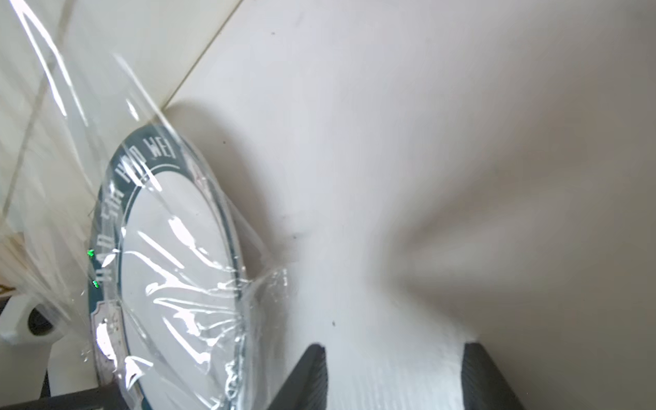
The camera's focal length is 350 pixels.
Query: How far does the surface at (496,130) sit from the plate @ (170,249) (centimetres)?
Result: Around 17.8 cm.
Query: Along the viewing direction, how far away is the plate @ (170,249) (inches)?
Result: Around 8.0 in.
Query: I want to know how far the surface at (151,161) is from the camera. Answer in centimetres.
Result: Around 20.2 cm.
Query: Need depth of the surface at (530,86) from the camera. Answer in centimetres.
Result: Around 7.5 cm.
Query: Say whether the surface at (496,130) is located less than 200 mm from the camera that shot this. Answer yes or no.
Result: Yes.
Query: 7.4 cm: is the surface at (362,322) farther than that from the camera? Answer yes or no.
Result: Yes.
